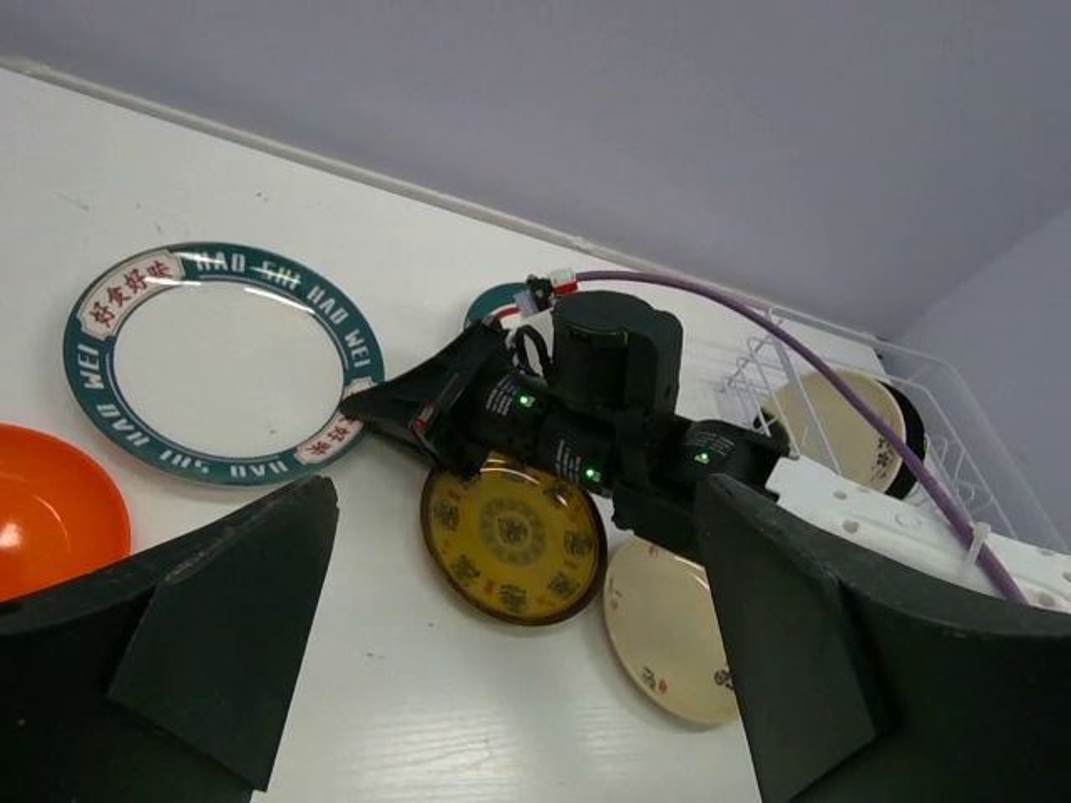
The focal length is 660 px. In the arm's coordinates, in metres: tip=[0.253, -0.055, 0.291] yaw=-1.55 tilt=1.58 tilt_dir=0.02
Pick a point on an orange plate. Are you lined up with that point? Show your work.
Orange plate: pixel (64, 522)
Spot straight below the gripper: (294, 747)
Offset right in the picture ≈ -0.146 m
Offset up in the picture ≈ 0.097 m
Picture right, in the arm's axes = (cos(yaw), sin(yaw)) = (cos(-1.55), sin(-1.55)) = (0.021, -1.000)
Picture up, in the arm's axes = (-sin(yaw), cos(yaw)) = (1.000, 0.021)
Move = offset right × picture right + offset up × picture up = -0.146 × (0.021, -1.000) + 0.097 × (1.000, 0.021) = (0.094, 0.148) m
Goal = tip + move = (0.253, -0.055) + (0.094, 0.148) = (0.347, 0.093) m
Distance to move = √(0.094² + 0.148²) = 0.175 m
Lined up (within 0.02 m)? 0.175 ≥ 0.02, so no
